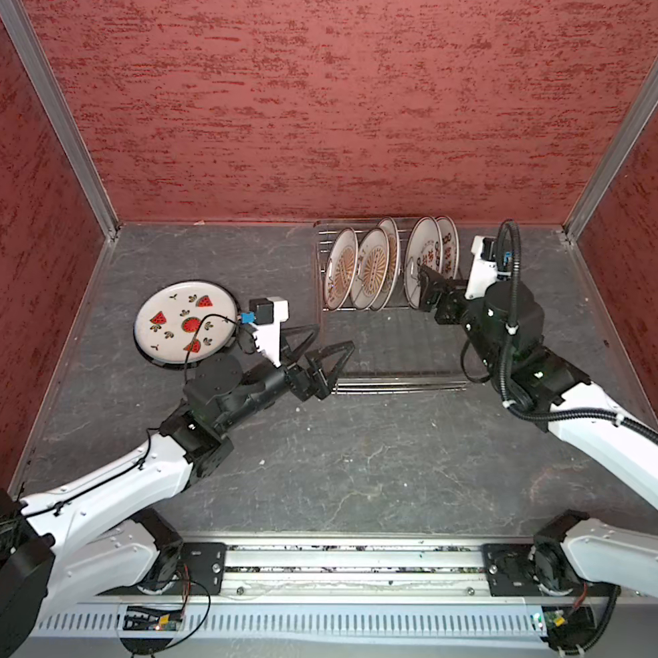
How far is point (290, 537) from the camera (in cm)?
80.3
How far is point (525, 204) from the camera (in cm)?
123.6
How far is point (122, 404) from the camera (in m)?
0.933
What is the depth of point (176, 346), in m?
0.981
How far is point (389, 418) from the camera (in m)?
0.921
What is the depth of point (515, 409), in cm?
57.4
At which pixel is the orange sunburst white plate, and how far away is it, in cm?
(340, 273), 109.0 cm
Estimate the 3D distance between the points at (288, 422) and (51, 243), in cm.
61.8
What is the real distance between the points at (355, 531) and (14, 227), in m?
0.804
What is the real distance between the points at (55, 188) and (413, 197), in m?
0.819
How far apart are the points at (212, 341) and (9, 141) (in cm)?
52.5
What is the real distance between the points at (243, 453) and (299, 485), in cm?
11.8
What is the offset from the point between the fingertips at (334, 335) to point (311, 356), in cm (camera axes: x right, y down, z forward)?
-3.3, 1.5, -9.4
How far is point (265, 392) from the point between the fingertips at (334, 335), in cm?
13.9
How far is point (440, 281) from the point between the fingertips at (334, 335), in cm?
17.6
